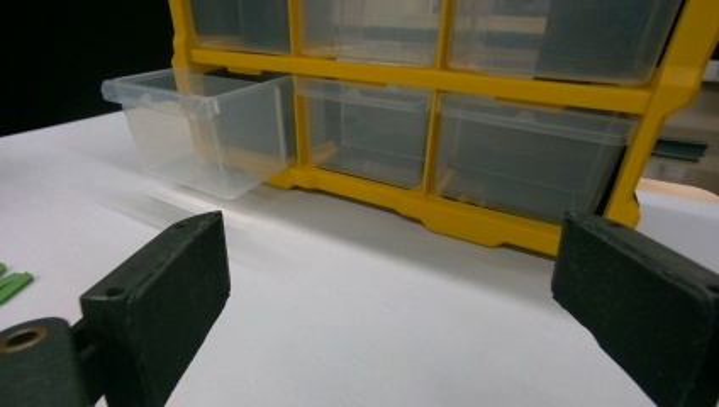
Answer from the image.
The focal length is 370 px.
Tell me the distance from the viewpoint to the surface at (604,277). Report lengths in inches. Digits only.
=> 3.2
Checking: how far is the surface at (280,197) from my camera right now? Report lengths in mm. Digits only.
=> 339
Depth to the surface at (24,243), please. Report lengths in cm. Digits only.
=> 27.5
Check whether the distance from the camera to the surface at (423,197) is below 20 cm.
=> no
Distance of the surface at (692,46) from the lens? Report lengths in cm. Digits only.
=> 17.9
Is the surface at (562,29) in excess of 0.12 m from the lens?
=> yes
